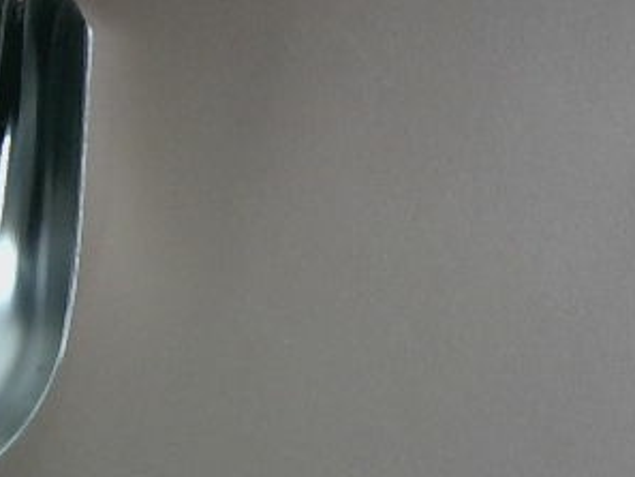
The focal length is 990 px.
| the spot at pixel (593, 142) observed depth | 302 millimeters. |
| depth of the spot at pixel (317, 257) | 303 millimeters. |
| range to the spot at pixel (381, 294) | 307 millimeters. |
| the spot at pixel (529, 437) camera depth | 321 millimeters. |
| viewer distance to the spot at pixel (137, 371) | 305 millimeters. |
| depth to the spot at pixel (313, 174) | 297 millimeters. |
